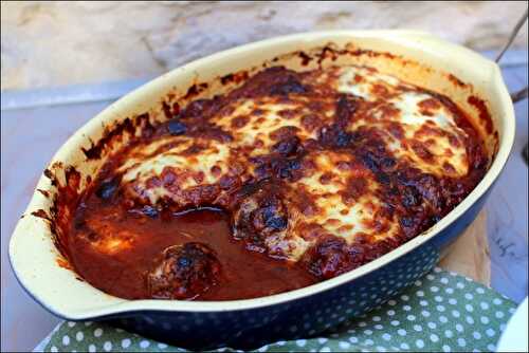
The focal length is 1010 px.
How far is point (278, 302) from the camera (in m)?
0.528
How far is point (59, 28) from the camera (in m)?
0.837
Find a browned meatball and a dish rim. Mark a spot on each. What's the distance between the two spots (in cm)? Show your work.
Browned meatball: at (184, 272), depth ≈ 57.8 cm
Dish rim: at (313, 288), depth ≈ 53.1 cm
Difference across the image ≈ 7.2 cm
Depth difference = 57.8 - 53.1 = 4.7 cm
Straight-line distance = sqrt(difference across the image^2 + depth difference^2) = sqrt(7.2^2 + 4.7^2) = 8.6 cm
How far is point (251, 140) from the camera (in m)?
0.674
